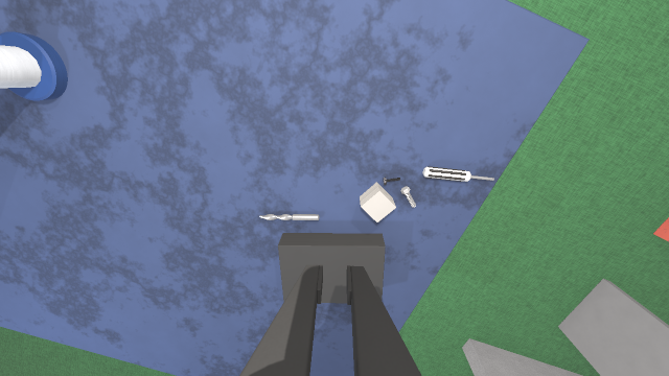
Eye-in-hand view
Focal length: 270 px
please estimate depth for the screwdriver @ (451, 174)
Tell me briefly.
Close to 42.4 cm.
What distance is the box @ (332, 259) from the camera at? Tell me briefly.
Approximately 45.9 cm.
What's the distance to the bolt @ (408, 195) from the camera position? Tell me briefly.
Estimated at 44.7 cm.
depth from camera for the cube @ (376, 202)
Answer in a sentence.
Its depth is about 42.1 cm.
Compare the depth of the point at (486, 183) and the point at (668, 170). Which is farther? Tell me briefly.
The point at (668, 170), by depth.
